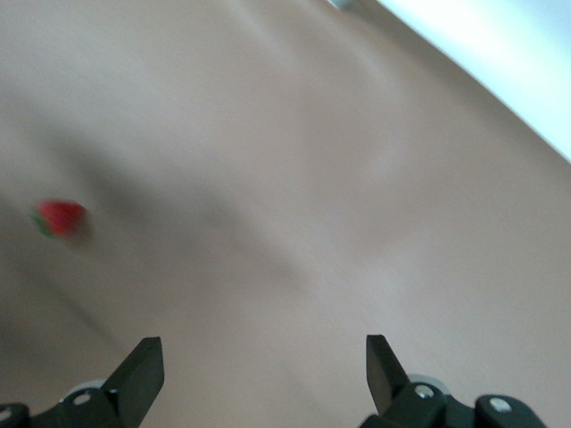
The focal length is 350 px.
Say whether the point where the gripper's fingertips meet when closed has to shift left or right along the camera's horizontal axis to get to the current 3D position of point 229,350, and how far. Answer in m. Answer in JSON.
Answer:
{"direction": "left", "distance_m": 0.041}

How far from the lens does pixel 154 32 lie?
331 millimetres

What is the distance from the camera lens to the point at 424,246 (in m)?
0.324

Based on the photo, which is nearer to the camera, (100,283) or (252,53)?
(100,283)

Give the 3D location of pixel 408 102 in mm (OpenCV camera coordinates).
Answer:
(117, -109, 334)

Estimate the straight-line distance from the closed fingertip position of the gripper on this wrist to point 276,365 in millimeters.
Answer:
166

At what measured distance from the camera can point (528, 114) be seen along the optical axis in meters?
0.332

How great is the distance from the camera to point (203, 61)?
33.0cm

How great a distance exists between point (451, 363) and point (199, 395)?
9.13 inches

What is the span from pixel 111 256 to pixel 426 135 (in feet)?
1.042

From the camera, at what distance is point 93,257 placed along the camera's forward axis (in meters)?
0.313

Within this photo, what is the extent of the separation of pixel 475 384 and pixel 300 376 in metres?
0.163

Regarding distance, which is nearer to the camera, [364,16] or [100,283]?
[100,283]

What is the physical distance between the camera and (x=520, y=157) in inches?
13.13

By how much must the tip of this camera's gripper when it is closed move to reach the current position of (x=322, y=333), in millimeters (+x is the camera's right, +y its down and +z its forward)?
(43, 48, 151)

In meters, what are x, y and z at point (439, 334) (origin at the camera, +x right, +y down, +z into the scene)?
(0.141, 0.111, 0.319)

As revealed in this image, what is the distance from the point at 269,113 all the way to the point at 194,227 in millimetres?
129

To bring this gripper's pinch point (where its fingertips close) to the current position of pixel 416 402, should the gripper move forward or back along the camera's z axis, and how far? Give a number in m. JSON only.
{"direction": "back", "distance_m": 0.066}

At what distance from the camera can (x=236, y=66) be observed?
1.084ft

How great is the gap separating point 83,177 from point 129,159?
0.046 meters

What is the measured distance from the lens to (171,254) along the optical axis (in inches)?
12.44

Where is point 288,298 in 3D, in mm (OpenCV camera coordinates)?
(1, 76, 316)

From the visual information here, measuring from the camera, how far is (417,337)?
0.318m

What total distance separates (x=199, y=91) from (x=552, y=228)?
0.364 meters

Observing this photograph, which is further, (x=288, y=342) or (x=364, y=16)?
(x=364, y=16)
